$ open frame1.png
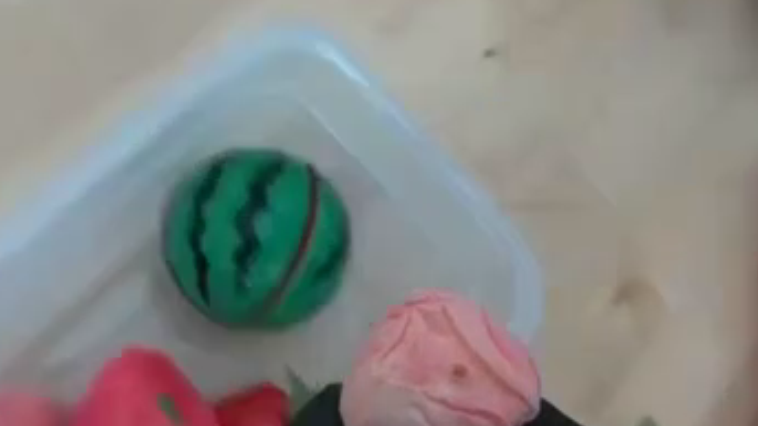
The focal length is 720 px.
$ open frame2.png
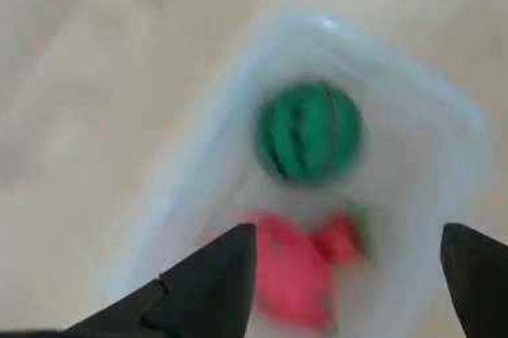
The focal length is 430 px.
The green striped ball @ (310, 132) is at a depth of 21 centimeters.
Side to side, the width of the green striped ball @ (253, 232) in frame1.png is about 6 centimeters.
